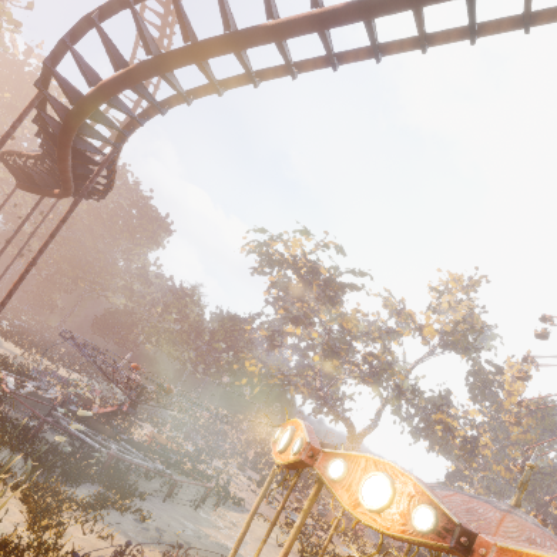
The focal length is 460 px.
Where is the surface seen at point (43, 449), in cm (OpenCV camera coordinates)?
(-818, 611, 1610)

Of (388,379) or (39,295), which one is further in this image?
(39,295)

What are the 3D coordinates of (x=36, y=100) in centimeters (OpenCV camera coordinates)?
(-620, -448, 1309)

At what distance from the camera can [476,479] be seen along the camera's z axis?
222ft

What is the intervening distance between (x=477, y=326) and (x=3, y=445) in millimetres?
57982

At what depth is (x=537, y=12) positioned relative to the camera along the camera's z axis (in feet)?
28.1

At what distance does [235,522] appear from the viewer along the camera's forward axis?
2151cm

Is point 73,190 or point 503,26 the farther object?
point 73,190

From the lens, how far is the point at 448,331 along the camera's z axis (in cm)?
6277

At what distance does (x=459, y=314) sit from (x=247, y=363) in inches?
1152

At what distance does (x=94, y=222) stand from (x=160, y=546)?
74091 mm

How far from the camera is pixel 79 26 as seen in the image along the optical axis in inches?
436

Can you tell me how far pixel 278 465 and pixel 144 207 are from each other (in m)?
78.6

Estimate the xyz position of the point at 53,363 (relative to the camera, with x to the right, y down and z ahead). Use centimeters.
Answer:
(-1821, 729, 3832)

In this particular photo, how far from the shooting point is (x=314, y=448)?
5275mm

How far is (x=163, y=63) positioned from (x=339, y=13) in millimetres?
3752

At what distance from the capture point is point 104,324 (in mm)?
66080

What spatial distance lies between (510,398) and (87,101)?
7058 centimetres

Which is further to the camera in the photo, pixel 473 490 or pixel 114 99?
pixel 473 490

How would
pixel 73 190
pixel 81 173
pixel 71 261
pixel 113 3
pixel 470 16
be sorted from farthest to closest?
pixel 71 261 → pixel 73 190 → pixel 81 173 → pixel 113 3 → pixel 470 16

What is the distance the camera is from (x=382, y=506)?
4.13 metres

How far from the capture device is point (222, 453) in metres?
44.7

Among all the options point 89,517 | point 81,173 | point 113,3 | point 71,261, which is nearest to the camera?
point 113,3
